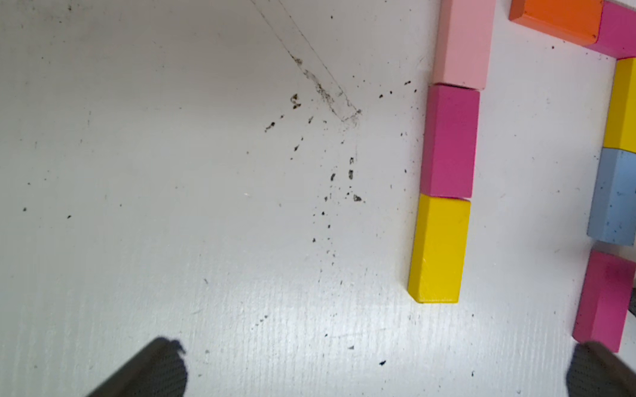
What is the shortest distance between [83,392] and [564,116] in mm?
310

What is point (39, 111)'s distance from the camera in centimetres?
20.4

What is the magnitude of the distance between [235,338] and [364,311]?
0.234 ft

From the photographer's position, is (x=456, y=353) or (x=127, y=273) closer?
(x=127, y=273)

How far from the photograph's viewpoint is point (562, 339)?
10.73 inches

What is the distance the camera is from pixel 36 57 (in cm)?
20.0

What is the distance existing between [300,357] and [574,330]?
0.622 feet

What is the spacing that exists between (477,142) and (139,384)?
0.696ft

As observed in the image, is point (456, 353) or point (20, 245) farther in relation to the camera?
point (456, 353)

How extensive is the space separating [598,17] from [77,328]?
339 mm

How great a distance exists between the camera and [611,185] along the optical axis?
0.247m

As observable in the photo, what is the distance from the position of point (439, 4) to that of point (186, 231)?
186mm

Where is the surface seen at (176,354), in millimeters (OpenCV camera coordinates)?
(-31, 33, 105)

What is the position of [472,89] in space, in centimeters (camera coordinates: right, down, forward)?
(9.2, -6.0, 22.0)

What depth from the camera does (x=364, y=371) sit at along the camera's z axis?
250 millimetres

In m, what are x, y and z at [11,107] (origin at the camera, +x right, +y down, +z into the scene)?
(-0.138, -0.041, 0.202)

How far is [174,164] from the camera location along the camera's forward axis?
216 mm

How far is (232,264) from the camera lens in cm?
22.9

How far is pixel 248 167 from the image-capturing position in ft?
0.727

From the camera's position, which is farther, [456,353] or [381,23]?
[456,353]

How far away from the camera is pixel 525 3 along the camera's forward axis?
0.709 feet
